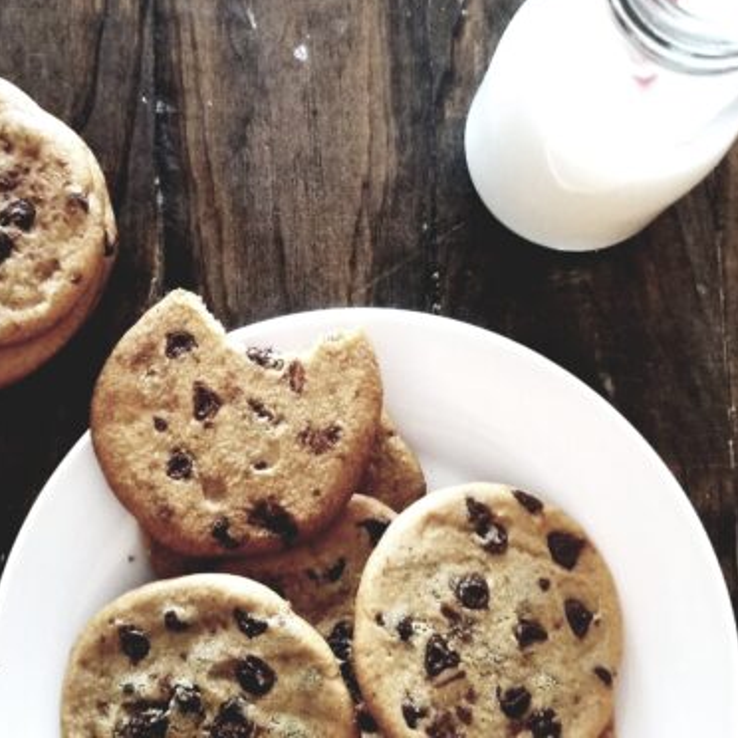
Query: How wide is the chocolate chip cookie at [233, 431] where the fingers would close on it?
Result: 73mm
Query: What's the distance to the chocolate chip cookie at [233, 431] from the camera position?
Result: 560mm
